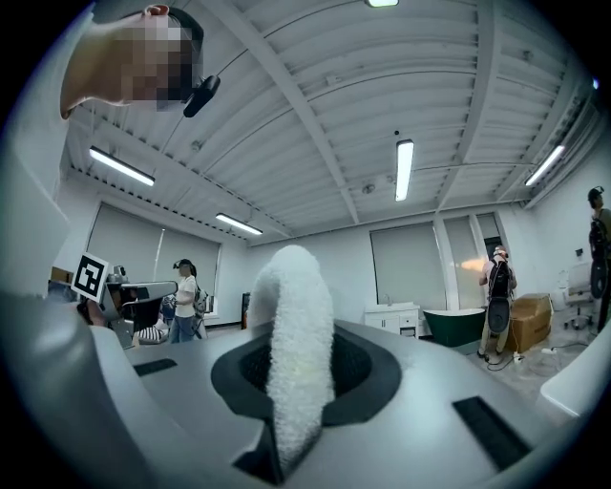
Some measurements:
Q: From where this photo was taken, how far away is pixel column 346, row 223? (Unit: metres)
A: 3.68 m
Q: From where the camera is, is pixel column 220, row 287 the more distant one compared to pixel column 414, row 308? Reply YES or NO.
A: YES
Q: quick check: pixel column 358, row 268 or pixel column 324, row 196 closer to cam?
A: pixel column 324, row 196
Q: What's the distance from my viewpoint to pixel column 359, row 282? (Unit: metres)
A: 3.46 m
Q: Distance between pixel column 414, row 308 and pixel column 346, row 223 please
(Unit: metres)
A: 2.48 m
